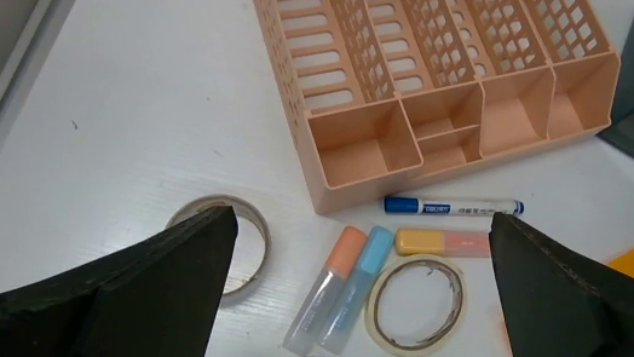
Prompt: Suppose a robot must pull the organizer at [439, 45], not push it, so it ends up further off-centre in the image. Which side of the organizer at [439, 45] should the gripper hold, right or left?
Response: Right

Prompt: In a left-right flipped copy of this image, is the gripper to the right or left of the tape roll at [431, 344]?
Response: Right

Prompt: Turning the photo 90 degrees so its right edge becomes the bottom, would the tape roll be below or above the gripper?
Response: Below

